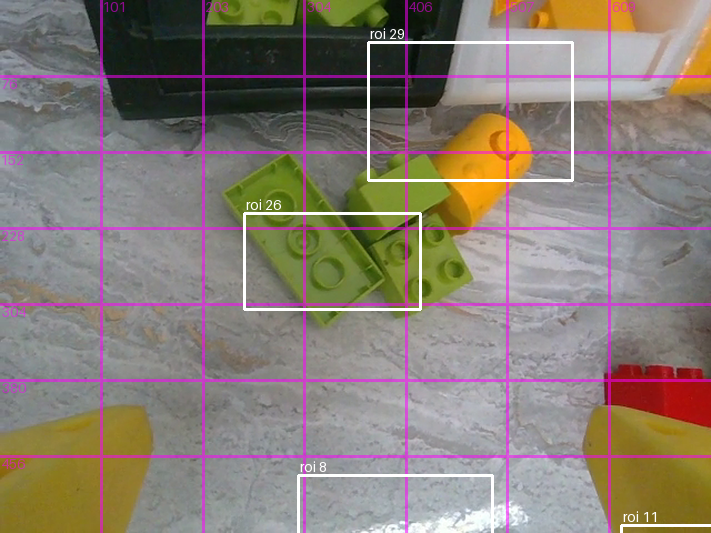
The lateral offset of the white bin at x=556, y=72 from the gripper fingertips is 8.1 cm to the right.
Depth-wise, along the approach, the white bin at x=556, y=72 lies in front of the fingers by 13.5 cm.
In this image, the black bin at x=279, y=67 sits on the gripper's left.
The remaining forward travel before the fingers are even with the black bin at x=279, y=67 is 9.8 cm.
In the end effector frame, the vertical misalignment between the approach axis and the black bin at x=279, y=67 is 6.9 cm up.
